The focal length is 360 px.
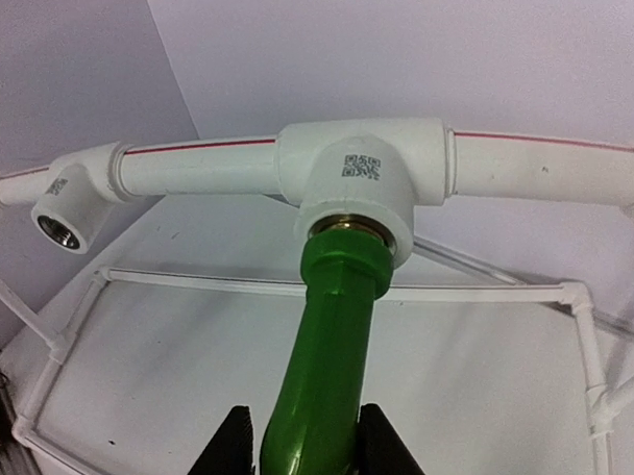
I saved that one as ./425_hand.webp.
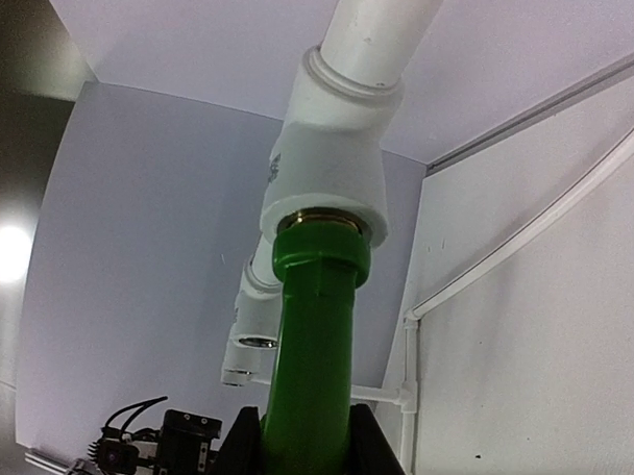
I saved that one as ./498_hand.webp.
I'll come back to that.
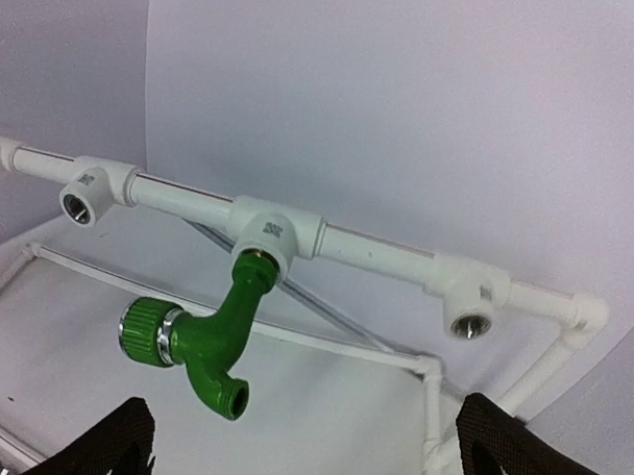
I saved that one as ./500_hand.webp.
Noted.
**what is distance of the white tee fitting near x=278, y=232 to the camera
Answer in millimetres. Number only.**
226

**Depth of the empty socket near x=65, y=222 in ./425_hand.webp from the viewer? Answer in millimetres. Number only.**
142

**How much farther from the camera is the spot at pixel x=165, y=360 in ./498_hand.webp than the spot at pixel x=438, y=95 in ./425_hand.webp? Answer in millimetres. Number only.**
352

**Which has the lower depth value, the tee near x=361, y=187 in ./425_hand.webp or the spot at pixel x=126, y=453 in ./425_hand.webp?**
tee near x=361, y=187 in ./425_hand.webp

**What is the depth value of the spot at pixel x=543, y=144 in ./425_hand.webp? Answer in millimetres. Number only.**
109

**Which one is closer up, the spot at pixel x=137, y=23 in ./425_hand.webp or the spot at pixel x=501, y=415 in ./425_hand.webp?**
spot at pixel x=501, y=415 in ./425_hand.webp

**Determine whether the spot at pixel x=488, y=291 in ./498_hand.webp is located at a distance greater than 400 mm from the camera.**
Yes

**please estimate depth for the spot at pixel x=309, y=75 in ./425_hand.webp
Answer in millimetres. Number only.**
532

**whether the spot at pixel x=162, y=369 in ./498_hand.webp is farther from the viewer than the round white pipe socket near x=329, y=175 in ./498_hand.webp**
Yes

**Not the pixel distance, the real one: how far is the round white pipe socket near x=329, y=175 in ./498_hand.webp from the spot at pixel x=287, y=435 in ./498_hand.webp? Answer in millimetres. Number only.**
66

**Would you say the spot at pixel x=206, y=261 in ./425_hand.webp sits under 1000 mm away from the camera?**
Yes

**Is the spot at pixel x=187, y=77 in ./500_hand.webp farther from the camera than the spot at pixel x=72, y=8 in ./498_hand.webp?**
Yes

